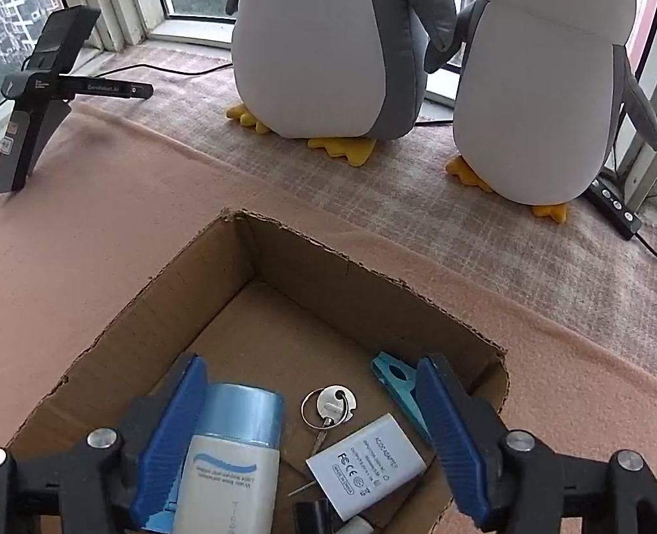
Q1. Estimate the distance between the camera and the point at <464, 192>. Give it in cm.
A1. Estimated at 29.7 centimetres.

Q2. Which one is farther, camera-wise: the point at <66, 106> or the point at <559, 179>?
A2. The point at <66, 106> is the more distant one.

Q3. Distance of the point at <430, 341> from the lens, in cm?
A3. The depth is 18.7 centimetres.

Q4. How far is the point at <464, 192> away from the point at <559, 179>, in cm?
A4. Straight line: 7.8 centimetres.

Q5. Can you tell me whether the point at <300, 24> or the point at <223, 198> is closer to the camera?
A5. The nearer one is the point at <300, 24>.

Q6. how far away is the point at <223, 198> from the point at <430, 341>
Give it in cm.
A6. The distance is about 19.9 centimetres.

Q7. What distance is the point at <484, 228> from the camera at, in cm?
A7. It's about 27.7 centimetres away.

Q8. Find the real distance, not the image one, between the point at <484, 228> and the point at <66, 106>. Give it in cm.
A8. approx 45.1 centimetres

